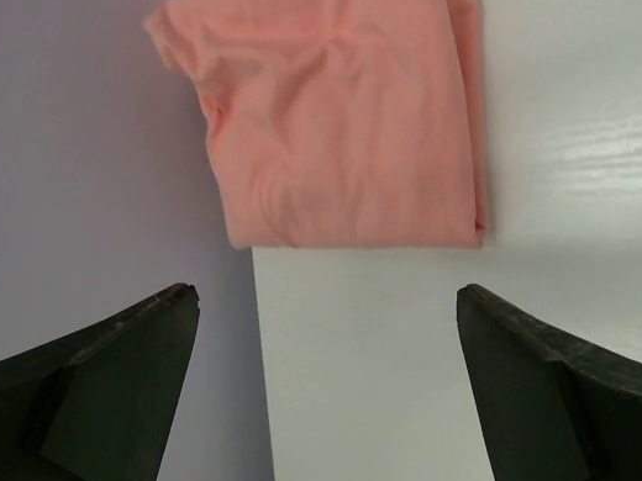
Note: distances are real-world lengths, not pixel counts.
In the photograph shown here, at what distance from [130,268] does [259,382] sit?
162 millimetres

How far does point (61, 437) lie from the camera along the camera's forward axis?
84 millimetres

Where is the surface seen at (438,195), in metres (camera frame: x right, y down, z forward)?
(0.059, -0.023, 0.240)

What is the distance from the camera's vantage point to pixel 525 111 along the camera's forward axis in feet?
0.757

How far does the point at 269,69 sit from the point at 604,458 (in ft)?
0.845

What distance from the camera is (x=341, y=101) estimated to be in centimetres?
27.1

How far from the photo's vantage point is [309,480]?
0.377 meters

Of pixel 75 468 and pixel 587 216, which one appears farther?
pixel 587 216

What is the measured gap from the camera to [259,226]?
0.328 meters

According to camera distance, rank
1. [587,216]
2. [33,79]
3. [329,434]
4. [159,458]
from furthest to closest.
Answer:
[329,434] → [33,79] → [587,216] → [159,458]

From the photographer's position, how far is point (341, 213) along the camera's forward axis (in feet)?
0.929

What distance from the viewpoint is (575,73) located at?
0.213 meters

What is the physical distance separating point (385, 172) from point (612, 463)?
20.5 centimetres

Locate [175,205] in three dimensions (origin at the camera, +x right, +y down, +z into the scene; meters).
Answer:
(-0.113, -0.027, 0.381)

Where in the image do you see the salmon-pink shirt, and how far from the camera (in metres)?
(338,96), 0.271 metres

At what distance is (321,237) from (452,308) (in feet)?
0.299

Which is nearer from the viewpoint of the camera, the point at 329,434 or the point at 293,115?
the point at 293,115

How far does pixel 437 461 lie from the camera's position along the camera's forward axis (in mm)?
290
